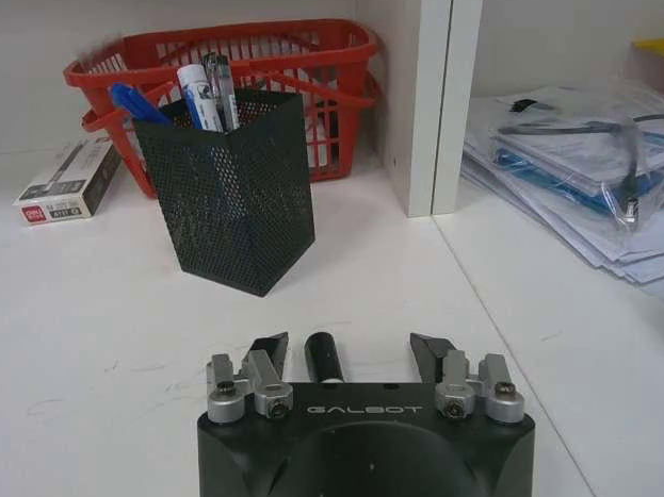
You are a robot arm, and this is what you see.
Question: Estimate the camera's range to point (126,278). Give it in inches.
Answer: 11.1 in

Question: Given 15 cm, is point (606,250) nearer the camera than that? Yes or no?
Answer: no

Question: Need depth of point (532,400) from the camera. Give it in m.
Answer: 0.195 m

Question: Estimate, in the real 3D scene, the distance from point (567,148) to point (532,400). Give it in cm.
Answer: 21.0 cm

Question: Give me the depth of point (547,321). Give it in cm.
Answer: 23.3 cm

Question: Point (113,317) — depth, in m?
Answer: 0.253 m

